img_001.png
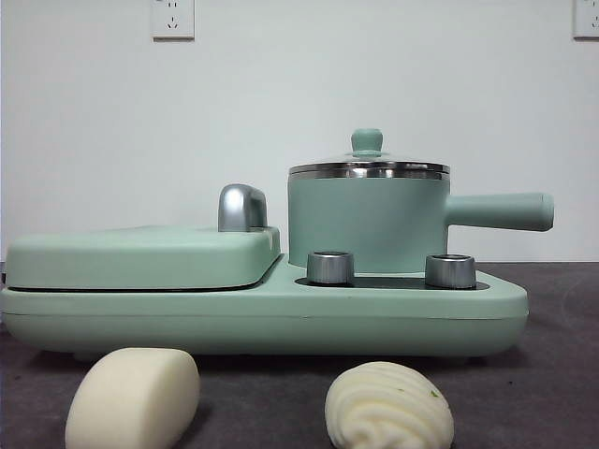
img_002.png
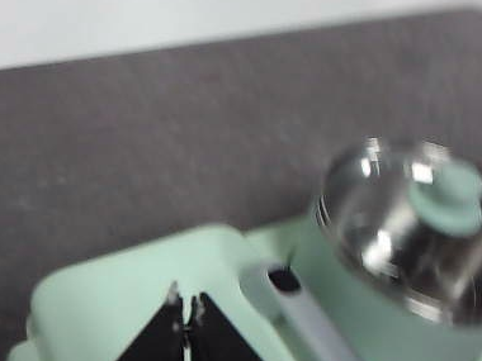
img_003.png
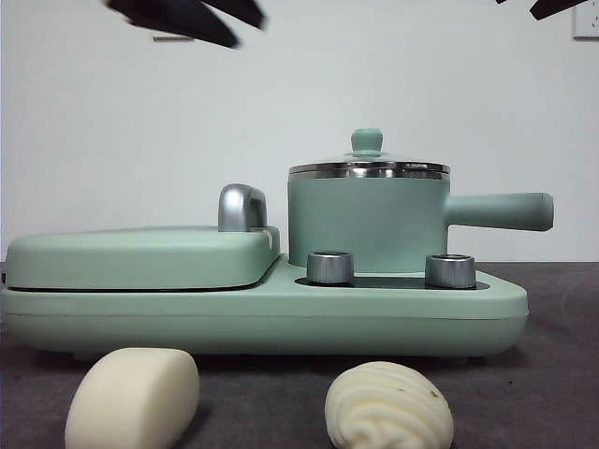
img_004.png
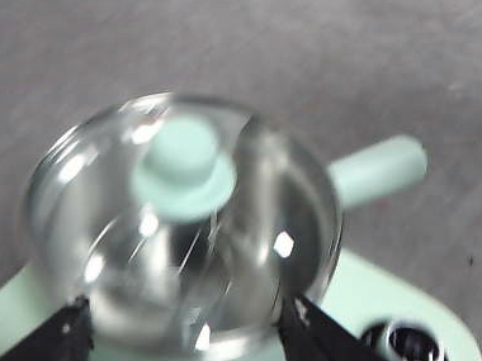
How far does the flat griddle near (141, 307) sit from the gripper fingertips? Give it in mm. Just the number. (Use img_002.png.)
260

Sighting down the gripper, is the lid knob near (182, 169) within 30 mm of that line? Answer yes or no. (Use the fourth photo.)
yes

